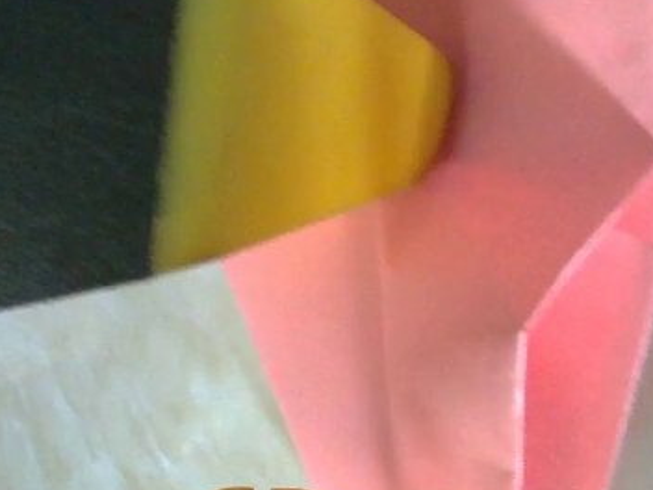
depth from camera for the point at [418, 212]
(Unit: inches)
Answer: 4 inches
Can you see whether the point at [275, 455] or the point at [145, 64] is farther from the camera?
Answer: the point at [275, 455]
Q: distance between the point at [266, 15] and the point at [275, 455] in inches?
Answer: 3 inches
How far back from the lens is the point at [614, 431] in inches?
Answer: 3 inches
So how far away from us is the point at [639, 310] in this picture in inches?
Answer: 3 inches
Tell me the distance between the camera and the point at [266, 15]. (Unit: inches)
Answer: 3 inches
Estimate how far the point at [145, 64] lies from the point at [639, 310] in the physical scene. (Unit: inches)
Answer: 2 inches
